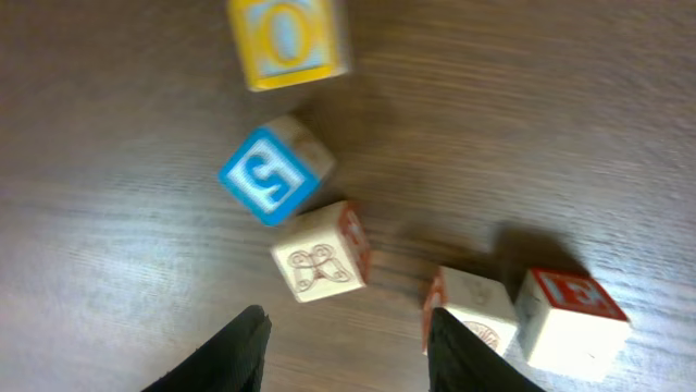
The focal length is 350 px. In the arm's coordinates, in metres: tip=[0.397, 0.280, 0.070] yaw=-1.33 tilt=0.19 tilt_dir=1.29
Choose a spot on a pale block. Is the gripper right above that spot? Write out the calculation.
Pale block: at (320, 250)
Where the gripper would land: (372, 215)
Gap right in the picture ~ -0.017 m
Gap up in the picture ~ -0.004 m
Picture right, in the arm's axes = (cos(yaw), sin(yaw)) = (cos(-1.33), sin(-1.33)) = (0.238, -0.971)
Picture up, in the arm's axes = (-sin(yaw), cos(yaw)) = (0.971, 0.238)
Move = gap right * picture right + gap up * picture up = -0.017 * (0.238, -0.971) + (-0.004) * (0.971, 0.238) = (-0.008, 0.016) m
Goal = tip + move = (0.397, 0.280) + (-0.008, 0.016) = (0.389, 0.296) m
Length of the move = sqrt((-0.008)**2 + 0.016**2) = 0.018 m
Lined up (within 0.02 m)? 0.018 < 0.02, so yes
